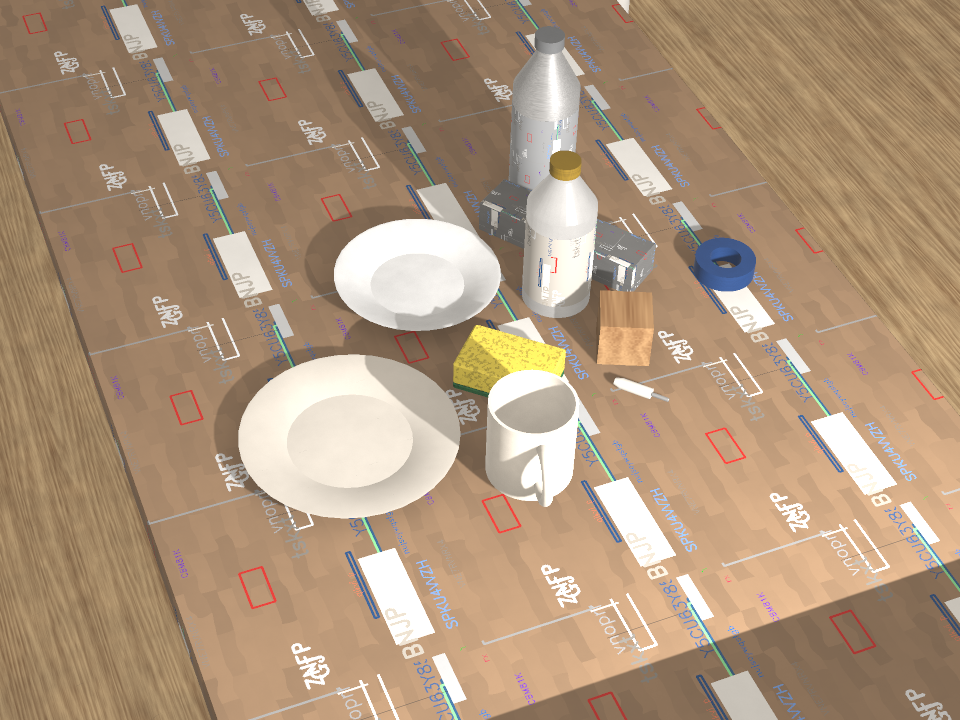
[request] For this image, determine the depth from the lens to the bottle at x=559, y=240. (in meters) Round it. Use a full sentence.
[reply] The camera is separated from the bottle at x=559, y=240 by 1.6 m.
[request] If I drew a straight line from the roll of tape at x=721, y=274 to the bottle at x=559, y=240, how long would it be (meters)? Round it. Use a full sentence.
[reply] The roll of tape at x=721, y=274 and the bottle at x=559, y=240 are 0.2 m apart.
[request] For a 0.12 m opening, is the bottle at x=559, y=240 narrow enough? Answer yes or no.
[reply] yes
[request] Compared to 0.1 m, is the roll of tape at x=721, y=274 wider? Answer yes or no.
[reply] no
